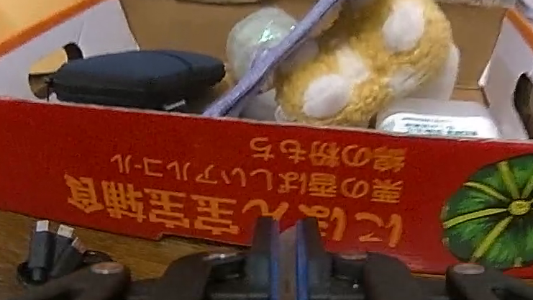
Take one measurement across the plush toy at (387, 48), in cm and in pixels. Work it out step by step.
Actual size ≈ 9.4 cm
Edge pixels: (275, 86), (450, 27)
Apparent size = √((450 - 275)² + (86 - 27)²) = 185 px
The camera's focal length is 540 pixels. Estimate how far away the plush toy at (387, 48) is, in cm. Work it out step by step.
Depth = focal length × actual size / apparent size = 540 × 9.4 / 185 = 27.4 cm
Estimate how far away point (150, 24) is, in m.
0.436
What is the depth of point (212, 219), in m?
0.224
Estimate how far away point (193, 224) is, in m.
0.227
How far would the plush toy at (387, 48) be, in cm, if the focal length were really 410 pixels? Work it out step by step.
Depth = focal length × actual size / apparent size = 410 × 9.4 / 185 = 20.8 cm
